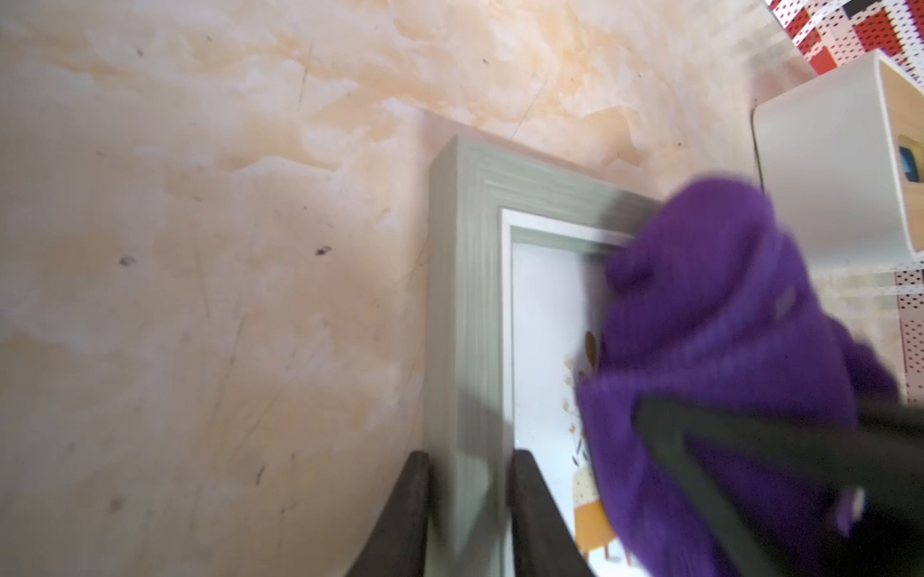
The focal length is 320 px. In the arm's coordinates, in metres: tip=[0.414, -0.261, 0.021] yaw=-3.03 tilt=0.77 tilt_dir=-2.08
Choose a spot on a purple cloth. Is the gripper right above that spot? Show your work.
Purple cloth: at (720, 335)
Spot straight below the gripper: (464, 467)
Offset right in the picture ≈ 0.066 m
Offset up in the picture ≈ 0.036 m
Picture right, in the arm's axes = (cos(yaw), sin(yaw)) = (cos(-3.03), sin(-3.03)) = (-0.994, -0.111)
Picture up, in the arm's axes = (-sin(yaw), cos(yaw)) = (0.111, -0.994)
Move = offset right * picture right + offset up * picture up = 0.066 * (-0.994, -0.111) + 0.036 * (0.111, -0.994) = (-0.062, -0.043) m
Target = tip + move = (0.414, -0.261) + (-0.062, -0.043) = (0.352, -0.304) m
Distance to move = sqrt((-0.062)^2 + (-0.043)^2) = 0.075 m
Lined up (within 0.02 m)? 0.075 >= 0.02, so no
